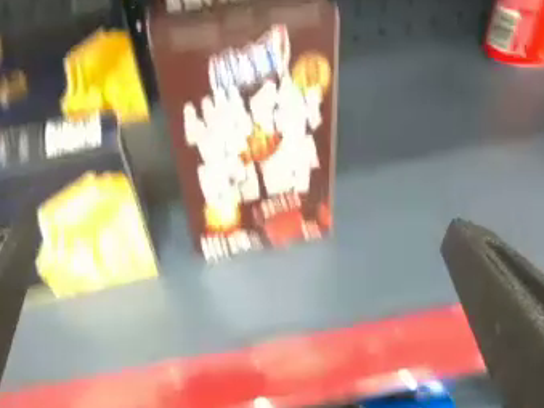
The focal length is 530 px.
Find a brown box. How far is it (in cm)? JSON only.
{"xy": [243, 55], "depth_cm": 25.4}
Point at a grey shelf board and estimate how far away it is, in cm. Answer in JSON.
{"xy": [475, 137], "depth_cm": 39.6}
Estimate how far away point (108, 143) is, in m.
0.276
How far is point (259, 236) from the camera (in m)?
0.341
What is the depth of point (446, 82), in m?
0.448
